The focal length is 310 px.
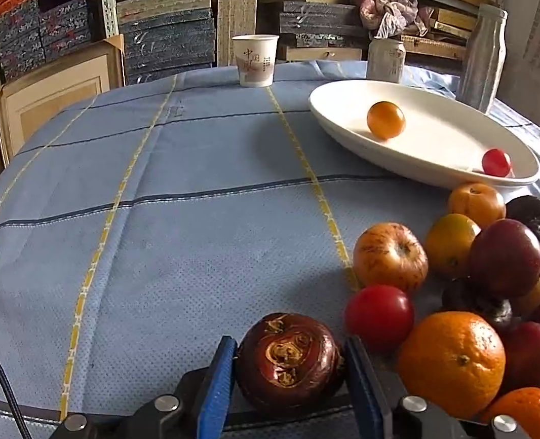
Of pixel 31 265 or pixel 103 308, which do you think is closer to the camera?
pixel 103 308

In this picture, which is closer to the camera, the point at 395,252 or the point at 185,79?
the point at 395,252

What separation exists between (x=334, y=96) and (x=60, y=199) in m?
0.308

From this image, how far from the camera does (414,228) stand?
0.199m

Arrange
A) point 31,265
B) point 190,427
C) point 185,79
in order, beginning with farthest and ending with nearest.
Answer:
point 185,79
point 31,265
point 190,427

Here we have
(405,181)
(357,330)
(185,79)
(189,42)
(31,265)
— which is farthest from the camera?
(189,42)

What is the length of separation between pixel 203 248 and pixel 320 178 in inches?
4.35

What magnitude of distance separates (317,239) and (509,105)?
1837 mm

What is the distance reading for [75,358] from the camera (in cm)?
12.9

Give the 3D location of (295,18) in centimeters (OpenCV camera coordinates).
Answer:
(9.0, -87.1, 113.5)

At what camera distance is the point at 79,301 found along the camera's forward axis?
6.21 inches

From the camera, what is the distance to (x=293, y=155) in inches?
10.94

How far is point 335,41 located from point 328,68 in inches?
33.46

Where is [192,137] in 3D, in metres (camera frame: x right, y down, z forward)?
(-0.082, -0.089, 0.320)

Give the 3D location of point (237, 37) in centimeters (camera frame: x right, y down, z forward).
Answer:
(-5.6, -30.3, 45.2)

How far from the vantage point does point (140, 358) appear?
0.434 ft

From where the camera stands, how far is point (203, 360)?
0.434 feet

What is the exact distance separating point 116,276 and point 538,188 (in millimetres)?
412

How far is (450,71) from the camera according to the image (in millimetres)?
1252

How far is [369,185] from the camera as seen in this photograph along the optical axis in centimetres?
23.8

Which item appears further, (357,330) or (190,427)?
(357,330)

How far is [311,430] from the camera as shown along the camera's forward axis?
4.15 inches

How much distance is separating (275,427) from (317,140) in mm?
258
